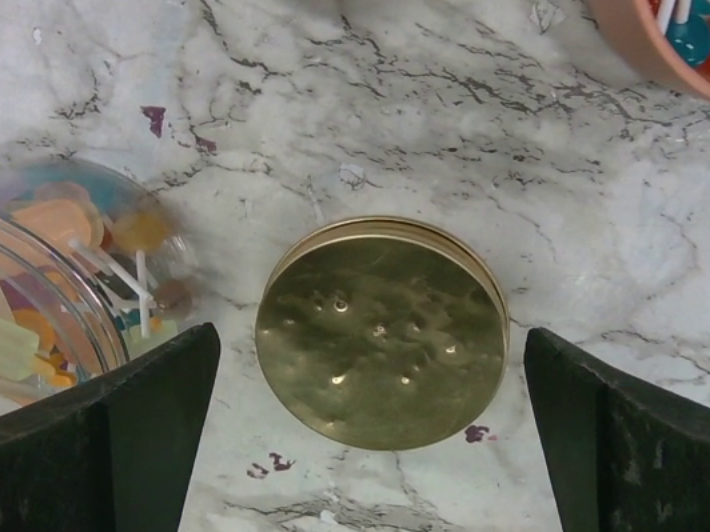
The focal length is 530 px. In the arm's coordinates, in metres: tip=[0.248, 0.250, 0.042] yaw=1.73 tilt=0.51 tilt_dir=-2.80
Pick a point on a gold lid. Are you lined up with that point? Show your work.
Gold lid: pixel (382, 332)
Spot straight below the gripper: (376, 315)
Error right in the picture: about 0.001 m
Error up in the picture: about -0.006 m
Picture right, in the arm's axes = (cos(yaw), sin(yaw)) = (cos(1.73), sin(1.73)) = (-0.159, 0.987)
Picture up, in the arm's axes = (-sin(yaw), cos(yaw)) = (-0.987, -0.159)
Move = error right * picture right + error up * picture up = 0.001 * (-0.159, 0.987) + (-0.006) * (-0.987, -0.159) = (0.006, 0.002) m
New position = tip + move = (0.248, 0.250) + (0.006, 0.002) = (0.254, 0.252) m
Length of the move = sqrt(0.006^2 + 0.002^2) = 0.006 m
Lined up (within 0.02 m)? 0.006 < 0.02, so yes
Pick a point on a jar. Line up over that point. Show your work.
Jar: pixel (32, 283)
Spot straight below the gripper: (376, 315)
Error right in the picture: about -0.096 m
Error up in the picture: about 0.018 m
Picture right, in the arm's axes = (cos(yaw), sin(yaw)) = (cos(1.73), sin(1.73)) = (-0.159, 0.987)
Picture up, in the arm's axes = (-sin(yaw), cos(yaw)) = (-0.987, -0.159)
Move = error right * picture right + error up * picture up = -0.096 * (-0.159, 0.987) + 0.018 * (-0.987, -0.159) = (-0.003, -0.098) m
New position = tip + move = (0.248, 0.250) + (-0.003, -0.098) = (0.245, 0.152) m
Length of the move = sqrt((-0.003)^2 + (-0.098)^2) = 0.098 m
Lined up before the move (within 0.02 m)? 0.098 >= 0.02, so no
